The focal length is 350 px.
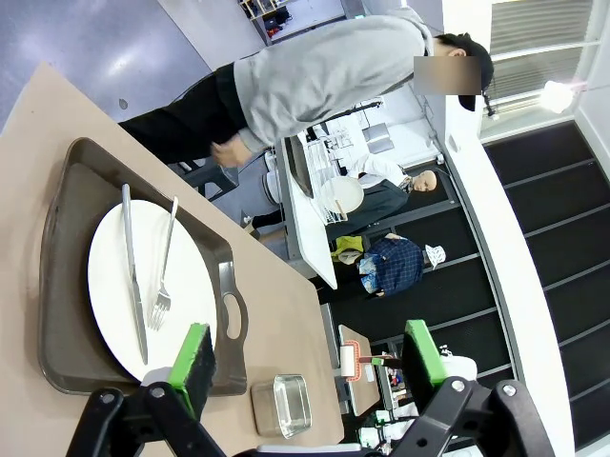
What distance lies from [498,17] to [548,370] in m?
3.614

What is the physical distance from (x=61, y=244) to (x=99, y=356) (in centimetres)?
12.8

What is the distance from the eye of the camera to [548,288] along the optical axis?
10.147 feet

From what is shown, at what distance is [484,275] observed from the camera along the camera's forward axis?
3.717 metres

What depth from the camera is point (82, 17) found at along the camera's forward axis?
1.378 meters

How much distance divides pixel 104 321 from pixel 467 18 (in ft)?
10.566

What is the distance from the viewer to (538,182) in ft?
11.352

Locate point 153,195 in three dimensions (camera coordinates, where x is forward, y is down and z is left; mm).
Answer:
(461, -54, 214)

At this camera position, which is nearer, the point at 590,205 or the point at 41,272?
the point at 41,272

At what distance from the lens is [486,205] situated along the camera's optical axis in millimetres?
3697

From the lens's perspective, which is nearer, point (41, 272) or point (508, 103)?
point (41, 272)

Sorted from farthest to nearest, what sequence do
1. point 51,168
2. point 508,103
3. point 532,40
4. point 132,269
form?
1. point 508,103
2. point 532,40
3. point 132,269
4. point 51,168

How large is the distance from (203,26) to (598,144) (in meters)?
4.645

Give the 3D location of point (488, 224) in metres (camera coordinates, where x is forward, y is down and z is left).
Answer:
(3.623, -0.109, -2.131)

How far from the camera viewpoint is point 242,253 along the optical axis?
76.3 centimetres

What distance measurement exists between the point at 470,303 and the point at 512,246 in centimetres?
83.6

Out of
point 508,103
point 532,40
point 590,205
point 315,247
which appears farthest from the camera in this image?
point 508,103

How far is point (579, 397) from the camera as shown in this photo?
254.9 centimetres

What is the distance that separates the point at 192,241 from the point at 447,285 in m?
3.930

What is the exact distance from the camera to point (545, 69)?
2945 millimetres

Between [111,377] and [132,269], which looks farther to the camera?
[132,269]

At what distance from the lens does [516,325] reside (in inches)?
124.55

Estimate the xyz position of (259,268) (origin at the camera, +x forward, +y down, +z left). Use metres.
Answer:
(0.835, 0.084, 0.107)
